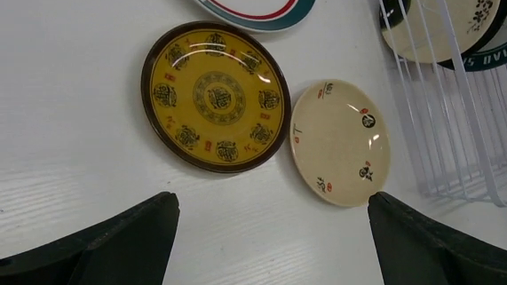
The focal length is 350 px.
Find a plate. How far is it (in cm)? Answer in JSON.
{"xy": [216, 98], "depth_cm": 34.1}
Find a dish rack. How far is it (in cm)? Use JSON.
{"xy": [484, 145], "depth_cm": 37.9}
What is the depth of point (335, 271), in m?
0.38
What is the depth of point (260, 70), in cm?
37.1
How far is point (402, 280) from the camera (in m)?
0.11
